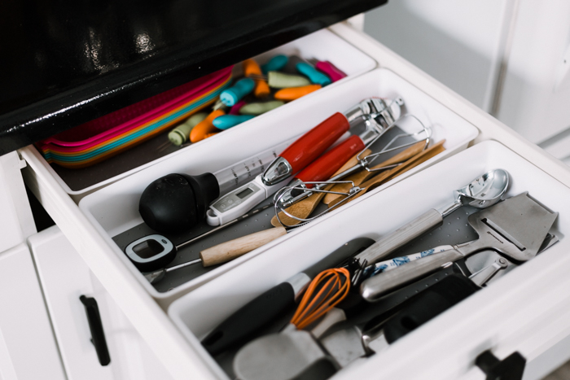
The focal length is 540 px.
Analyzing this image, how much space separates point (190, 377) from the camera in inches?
17.9

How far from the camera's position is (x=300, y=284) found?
0.57 meters

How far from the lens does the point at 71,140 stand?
73cm

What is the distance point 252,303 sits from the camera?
547mm

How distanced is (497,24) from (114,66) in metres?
0.70

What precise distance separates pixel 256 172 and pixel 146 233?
168 millimetres

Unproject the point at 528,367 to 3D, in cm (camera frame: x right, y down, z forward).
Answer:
(46, 33, 103)

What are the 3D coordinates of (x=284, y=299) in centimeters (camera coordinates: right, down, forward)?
(0, 11, 55)

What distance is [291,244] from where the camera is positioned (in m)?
0.58

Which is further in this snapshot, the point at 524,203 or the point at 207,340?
the point at 524,203

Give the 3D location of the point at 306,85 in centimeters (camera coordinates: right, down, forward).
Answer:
(3, -17, 87)

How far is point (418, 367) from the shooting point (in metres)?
0.46

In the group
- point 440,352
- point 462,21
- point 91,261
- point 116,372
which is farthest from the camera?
point 462,21

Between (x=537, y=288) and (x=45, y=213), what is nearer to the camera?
(x=537, y=288)

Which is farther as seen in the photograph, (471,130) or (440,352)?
(471,130)

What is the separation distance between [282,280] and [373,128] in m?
0.31

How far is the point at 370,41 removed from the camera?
87 cm

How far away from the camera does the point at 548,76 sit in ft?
3.35

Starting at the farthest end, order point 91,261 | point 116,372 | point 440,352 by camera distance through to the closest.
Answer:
point 116,372
point 91,261
point 440,352

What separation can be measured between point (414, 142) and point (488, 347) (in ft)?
1.18

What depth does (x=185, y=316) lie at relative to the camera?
0.53m

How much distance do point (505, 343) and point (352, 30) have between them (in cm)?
58

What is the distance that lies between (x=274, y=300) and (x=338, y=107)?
1.20 feet
